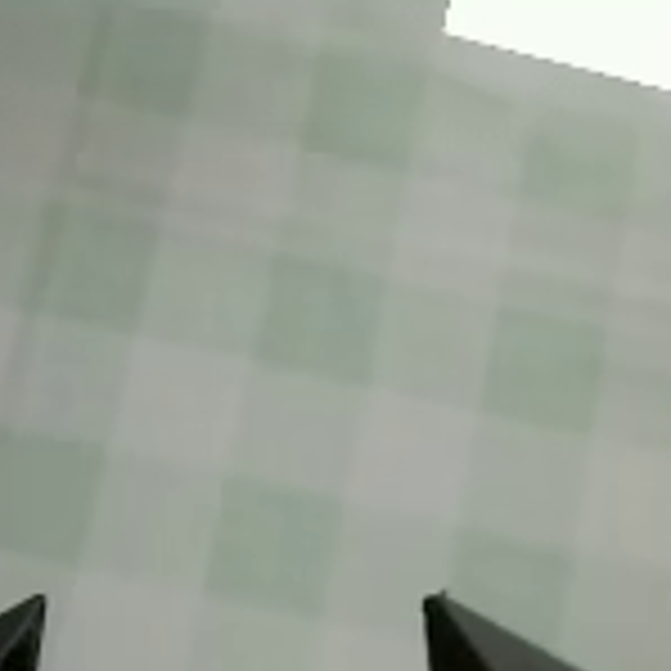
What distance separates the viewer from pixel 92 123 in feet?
1.191

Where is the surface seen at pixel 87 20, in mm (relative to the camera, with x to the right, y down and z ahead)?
(-88, -112, 372)

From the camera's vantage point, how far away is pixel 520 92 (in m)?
0.398

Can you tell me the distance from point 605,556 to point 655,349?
77 millimetres

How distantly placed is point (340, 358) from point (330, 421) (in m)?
0.022

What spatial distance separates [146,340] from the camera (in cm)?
34.8

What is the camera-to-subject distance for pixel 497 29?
401 millimetres

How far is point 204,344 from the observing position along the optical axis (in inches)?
13.85

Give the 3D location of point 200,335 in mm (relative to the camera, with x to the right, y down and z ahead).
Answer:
(-46, 0, 352)

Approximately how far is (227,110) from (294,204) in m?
0.042

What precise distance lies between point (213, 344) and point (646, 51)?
198 mm

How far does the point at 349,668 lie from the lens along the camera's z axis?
33.4cm

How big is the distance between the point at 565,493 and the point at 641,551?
0.108 feet

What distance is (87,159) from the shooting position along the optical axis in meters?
0.360

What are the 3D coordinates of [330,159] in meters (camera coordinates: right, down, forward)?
(-0.002, -0.062, 0.377)

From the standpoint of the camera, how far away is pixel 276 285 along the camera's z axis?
0.362 metres

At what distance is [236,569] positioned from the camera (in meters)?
0.335

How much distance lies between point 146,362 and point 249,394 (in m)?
0.037
